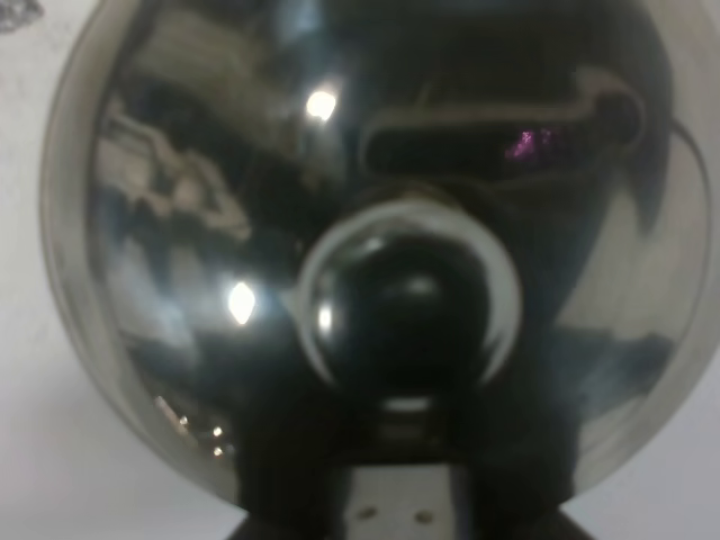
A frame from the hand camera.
Q: camera to point <55, 20> distance pls
A: 0.151 meters
Q: camera to point <60, 385> distance pls
A: 0.197 meters
Q: camera to point <137, 469> distance pls
A: 0.230 meters
Q: camera to point <43, 462> distance pls
A: 0.209 meters
Q: camera to point <144, 495> distance pls
A: 0.239 meters
Q: camera to point <82, 468> distance pls
A: 0.218 meters
Q: Please report the distance between the lens and point <45, 495>.
A: 0.215 meters
Q: Can you measure point <45, 495> to point <55, 20>?
A: 0.145 meters
